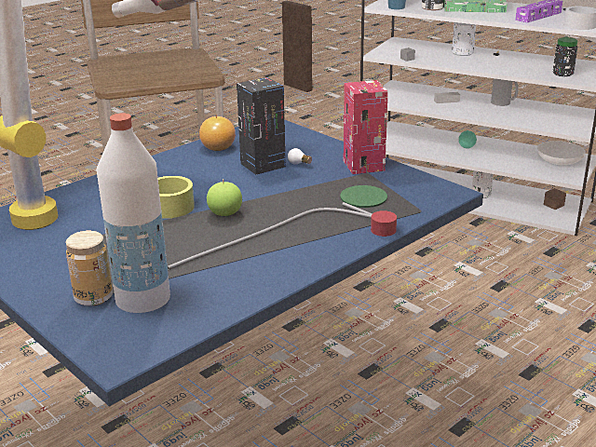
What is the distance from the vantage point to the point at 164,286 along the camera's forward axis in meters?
1.29

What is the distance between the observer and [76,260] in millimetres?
1255

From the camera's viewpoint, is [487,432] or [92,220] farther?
[487,432]

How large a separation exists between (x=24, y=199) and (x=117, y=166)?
1.411 feet

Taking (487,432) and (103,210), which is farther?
(487,432)

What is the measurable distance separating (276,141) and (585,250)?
1343 mm

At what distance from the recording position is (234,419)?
194.3cm

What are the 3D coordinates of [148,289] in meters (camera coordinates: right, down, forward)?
(-0.233, 0.102, 1.267)

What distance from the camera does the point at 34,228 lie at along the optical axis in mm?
1530

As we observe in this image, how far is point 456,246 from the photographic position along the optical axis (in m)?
2.66

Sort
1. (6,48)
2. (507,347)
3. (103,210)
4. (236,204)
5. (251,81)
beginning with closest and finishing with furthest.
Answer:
(103,210), (6,48), (236,204), (251,81), (507,347)

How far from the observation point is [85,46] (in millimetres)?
4821

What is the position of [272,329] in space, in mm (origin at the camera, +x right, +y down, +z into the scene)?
(-71, 294, 2265)

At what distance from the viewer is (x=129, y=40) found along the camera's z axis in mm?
4914

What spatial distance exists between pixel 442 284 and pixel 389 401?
0.57 meters

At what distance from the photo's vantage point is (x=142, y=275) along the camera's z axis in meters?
1.25

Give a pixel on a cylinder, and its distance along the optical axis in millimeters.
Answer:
[384,223], 1479 millimeters

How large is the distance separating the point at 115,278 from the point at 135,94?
1541 millimetres
